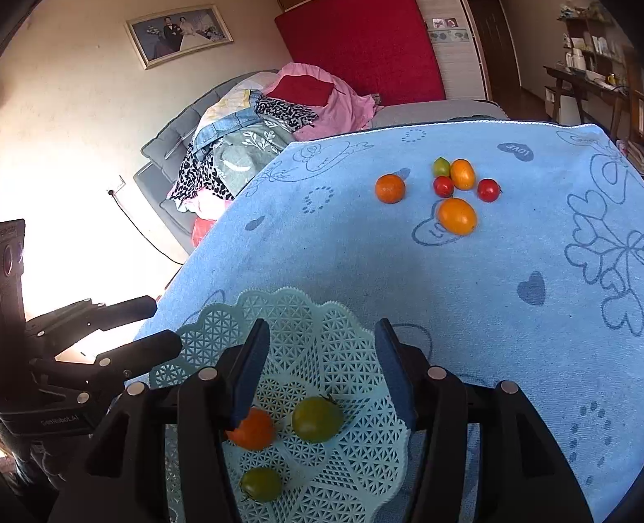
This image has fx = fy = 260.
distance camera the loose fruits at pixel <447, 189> It's 0.274 m away.
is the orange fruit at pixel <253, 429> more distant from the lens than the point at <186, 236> No
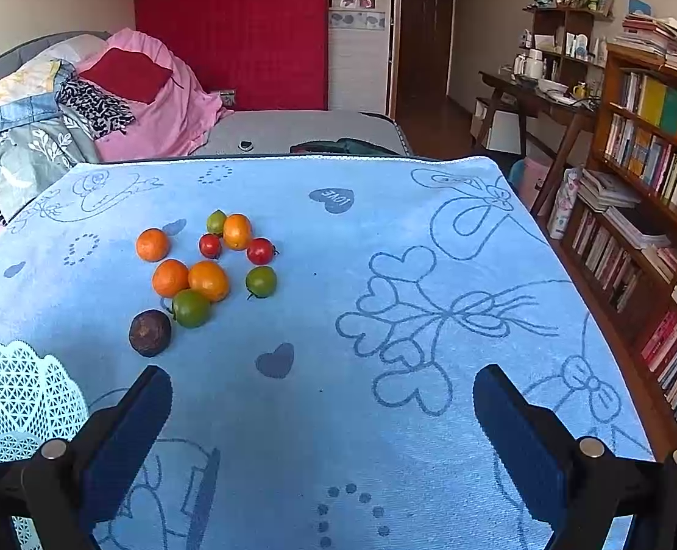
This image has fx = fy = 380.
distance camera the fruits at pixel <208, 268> It's 0.341 m away.
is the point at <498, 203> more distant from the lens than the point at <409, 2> No
